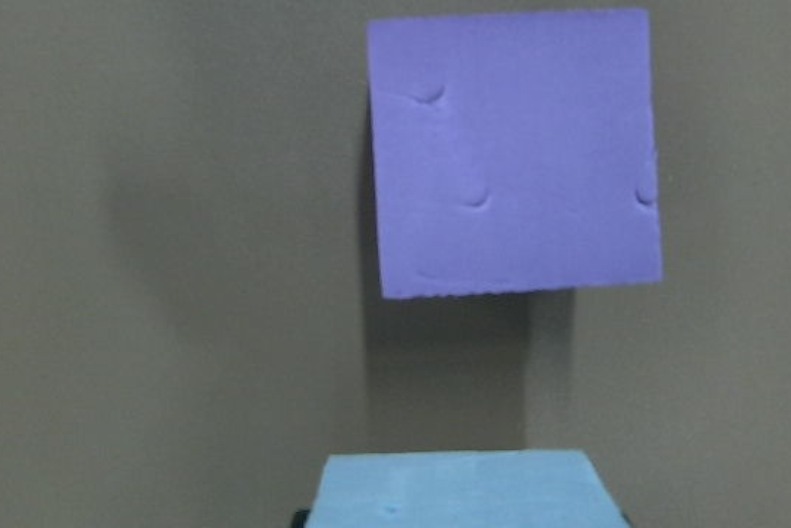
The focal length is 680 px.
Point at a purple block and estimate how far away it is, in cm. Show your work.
Position in the image: (516, 182)
Endpoints: (375, 160), (653, 145)
Size in pixels = sqrt((653 - 375)**2 + (160 - 145)**2) = 278 px
Physical size ~ 5.8 cm
Distance from the camera = focal length * physical size / size in pixels = 680 * 5.8 / 278 = 14.2 cm
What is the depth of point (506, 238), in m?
0.141
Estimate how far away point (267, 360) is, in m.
0.204
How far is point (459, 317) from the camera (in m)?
0.205
